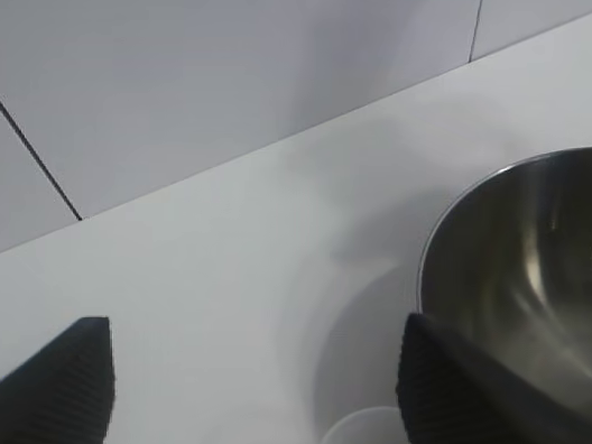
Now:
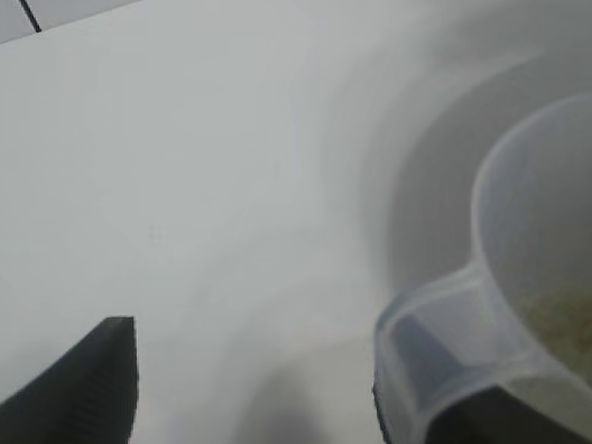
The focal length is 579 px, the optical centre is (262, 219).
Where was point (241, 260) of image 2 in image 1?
[229, 428]
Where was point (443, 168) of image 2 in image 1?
[341, 362]
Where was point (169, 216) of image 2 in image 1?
[183, 397]
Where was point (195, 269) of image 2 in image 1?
[203, 435]
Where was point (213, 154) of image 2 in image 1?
[206, 347]
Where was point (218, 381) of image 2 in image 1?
out of view
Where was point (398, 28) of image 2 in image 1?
[316, 243]
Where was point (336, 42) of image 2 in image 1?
[278, 253]
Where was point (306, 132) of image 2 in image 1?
[262, 332]
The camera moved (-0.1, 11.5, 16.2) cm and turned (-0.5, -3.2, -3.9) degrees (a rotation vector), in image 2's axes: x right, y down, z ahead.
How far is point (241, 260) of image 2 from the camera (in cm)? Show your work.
Match in image 1: (229, 428)
Lens distortion: small
With the camera's turn undone = (229, 428) rotated by (0.5, 3.2, 3.9) degrees = (248, 420)
Shift in y = 420 - 260 = 160 px
Pixels from centre = 420 - 219 = 201 px
Depth = (focal length * move down - pixels from centre * move ahead) / shift = (579 * 11.5 - 201 * 16.2) / 160 = (6658.5 - 3256.2) / 160 = 3402.3 / 160 = 21.3 cm
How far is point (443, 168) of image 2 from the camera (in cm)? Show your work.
Match in image 1: (341, 362)
Lens distortion: small
With the camera's turn undone = (341, 362) rotated by (0.5, 3.2, 3.9) degrees = (364, 364)
Shift in y = 364 - 168 = 196 px
Pixels from centre = 364 - 219 = 145 px
Depth = (focal length * move down - pixels from centre * move ahead) / shift = (579 * 11.5 - 145 * 16.2) / 196 = (6658.5 - 2349) / 196 = 4309.5 / 196 = 22.0 cm
